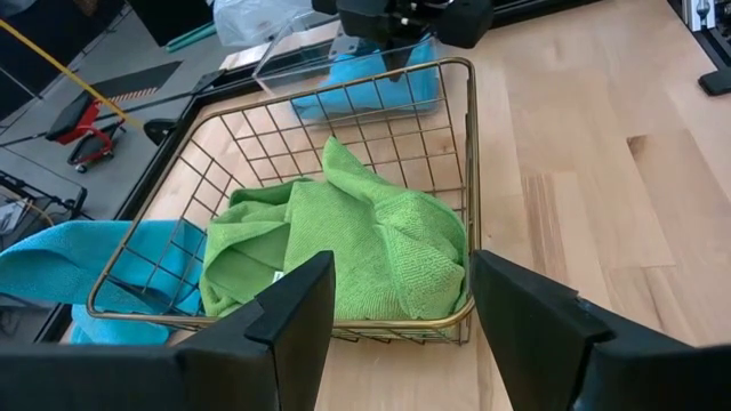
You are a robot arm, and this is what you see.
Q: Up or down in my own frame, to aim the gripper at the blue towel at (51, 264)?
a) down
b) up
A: a
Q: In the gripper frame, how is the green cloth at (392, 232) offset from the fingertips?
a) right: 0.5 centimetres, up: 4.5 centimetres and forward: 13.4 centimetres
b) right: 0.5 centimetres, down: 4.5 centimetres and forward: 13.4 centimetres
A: b
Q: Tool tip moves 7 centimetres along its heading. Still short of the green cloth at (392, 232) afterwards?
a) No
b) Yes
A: b
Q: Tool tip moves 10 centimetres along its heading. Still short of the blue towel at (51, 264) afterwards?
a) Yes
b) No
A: a
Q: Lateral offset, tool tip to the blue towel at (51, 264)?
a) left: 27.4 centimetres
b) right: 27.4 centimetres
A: a
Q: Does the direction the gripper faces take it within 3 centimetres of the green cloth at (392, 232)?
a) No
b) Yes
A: a
